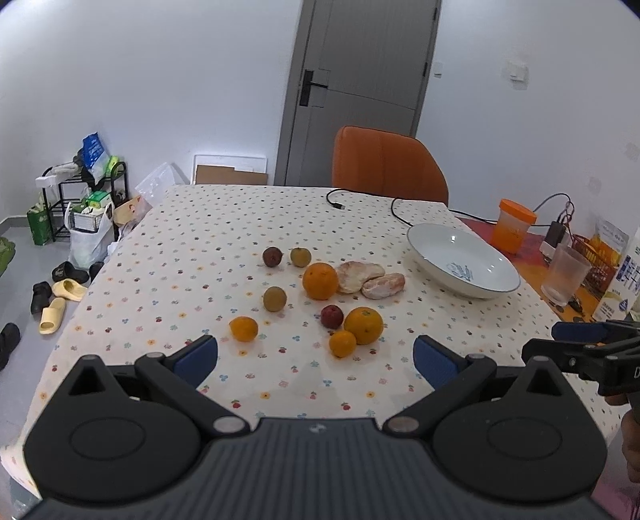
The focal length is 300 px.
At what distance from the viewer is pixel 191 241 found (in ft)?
1.34

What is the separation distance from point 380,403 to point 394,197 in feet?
2.62

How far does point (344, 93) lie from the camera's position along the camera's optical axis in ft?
5.29

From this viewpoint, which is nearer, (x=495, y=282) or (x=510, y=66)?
(x=495, y=282)

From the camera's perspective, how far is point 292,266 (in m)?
0.40

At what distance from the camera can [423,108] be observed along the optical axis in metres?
1.71

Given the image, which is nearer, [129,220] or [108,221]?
[108,221]

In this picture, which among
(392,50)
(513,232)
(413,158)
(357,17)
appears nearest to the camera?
(513,232)

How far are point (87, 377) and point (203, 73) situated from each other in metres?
1.87

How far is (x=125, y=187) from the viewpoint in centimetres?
162.9

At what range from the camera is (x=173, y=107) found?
146.7 centimetres

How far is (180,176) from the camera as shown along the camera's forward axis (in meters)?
1.64

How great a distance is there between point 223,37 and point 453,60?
135.8 cm

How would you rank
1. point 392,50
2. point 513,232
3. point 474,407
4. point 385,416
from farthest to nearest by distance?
point 392,50
point 513,232
point 385,416
point 474,407

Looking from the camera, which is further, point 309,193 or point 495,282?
point 309,193

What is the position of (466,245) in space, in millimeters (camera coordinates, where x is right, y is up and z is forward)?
(279, 41, 510)

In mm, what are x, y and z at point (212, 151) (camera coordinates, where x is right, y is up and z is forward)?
(-653, 721, 1678)

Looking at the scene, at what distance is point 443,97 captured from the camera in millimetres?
1486

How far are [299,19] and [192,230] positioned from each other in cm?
164.5

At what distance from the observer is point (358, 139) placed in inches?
31.07

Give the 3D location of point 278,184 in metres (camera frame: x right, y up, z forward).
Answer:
(-0.253, 0.529, 1.860)

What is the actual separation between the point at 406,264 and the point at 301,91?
154.9 centimetres

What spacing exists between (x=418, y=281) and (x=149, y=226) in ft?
1.40
